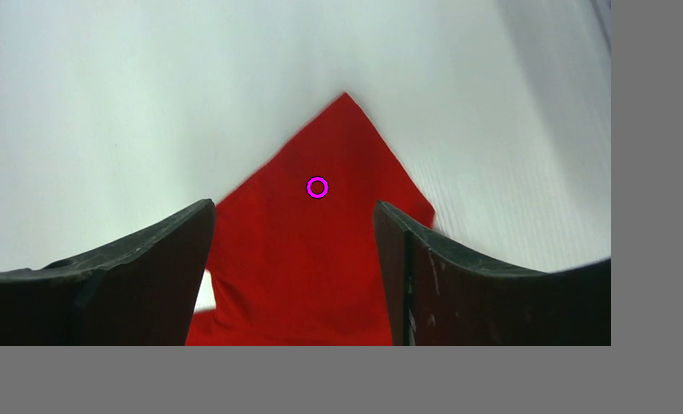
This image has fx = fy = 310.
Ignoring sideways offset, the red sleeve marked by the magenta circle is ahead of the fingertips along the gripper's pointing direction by 0.049m.
